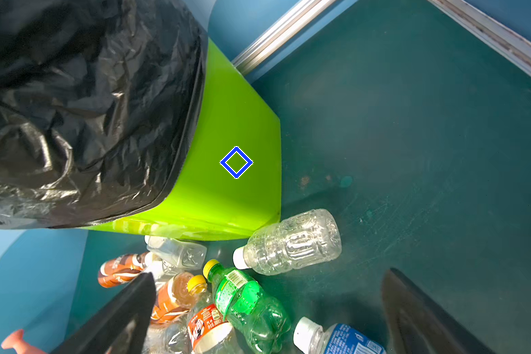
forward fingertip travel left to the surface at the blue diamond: 8.7 inches
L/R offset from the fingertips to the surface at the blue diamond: 1.3 inches to the left
